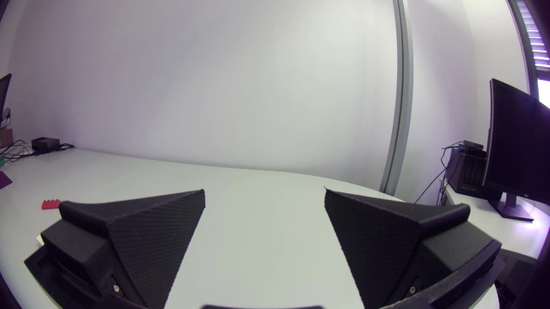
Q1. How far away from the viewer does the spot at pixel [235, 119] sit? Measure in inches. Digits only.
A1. 30.2

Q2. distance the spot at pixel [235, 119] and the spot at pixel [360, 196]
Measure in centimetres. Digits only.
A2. 71.5

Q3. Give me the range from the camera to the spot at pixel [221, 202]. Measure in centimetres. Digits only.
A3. 48.6

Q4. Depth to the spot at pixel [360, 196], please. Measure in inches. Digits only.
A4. 3.3

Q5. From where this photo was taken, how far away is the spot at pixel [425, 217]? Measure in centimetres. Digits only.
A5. 4.3

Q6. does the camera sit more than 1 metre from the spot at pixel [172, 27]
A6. No.

